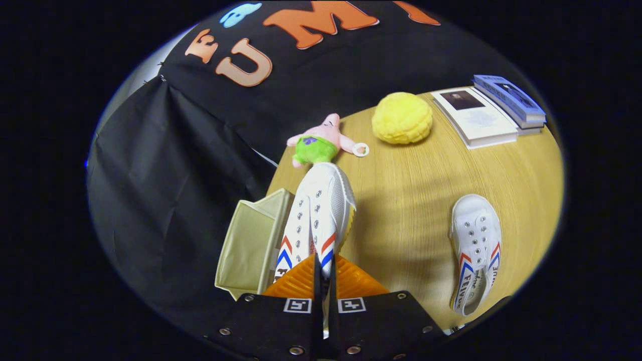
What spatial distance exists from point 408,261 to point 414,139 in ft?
1.015

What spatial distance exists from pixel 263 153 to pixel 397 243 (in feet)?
3.887

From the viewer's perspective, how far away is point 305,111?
81.1 cm

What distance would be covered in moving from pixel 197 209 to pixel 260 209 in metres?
0.667

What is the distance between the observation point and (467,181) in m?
0.241

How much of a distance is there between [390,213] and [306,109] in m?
0.759

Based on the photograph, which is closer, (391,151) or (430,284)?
(430,284)

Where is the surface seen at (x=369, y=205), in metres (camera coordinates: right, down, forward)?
(0.100, 0.048, 0.365)

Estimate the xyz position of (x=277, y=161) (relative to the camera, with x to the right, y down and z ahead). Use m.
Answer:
(-0.385, -0.236, 1.254)

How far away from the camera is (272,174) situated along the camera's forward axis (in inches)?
48.07

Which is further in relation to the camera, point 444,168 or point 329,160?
point 329,160

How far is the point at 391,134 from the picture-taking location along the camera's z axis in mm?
351

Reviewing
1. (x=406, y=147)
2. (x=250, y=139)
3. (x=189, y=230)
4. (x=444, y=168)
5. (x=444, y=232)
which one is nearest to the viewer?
(x=444, y=232)

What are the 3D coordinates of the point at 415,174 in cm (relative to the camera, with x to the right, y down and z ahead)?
(19.9, -3.2, 33.1)

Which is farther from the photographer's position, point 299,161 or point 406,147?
point 299,161

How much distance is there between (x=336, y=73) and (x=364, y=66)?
13.0 cm

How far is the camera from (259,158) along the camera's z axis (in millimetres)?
1149

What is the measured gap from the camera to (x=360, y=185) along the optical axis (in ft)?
1.352

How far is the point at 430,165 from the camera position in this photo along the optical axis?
31.7 centimetres

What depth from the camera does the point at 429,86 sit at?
0.464m

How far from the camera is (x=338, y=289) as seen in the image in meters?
0.085

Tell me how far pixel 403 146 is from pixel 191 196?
1.035 m

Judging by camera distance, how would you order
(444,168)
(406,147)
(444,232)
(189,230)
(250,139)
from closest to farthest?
1. (444,232)
2. (444,168)
3. (406,147)
4. (189,230)
5. (250,139)
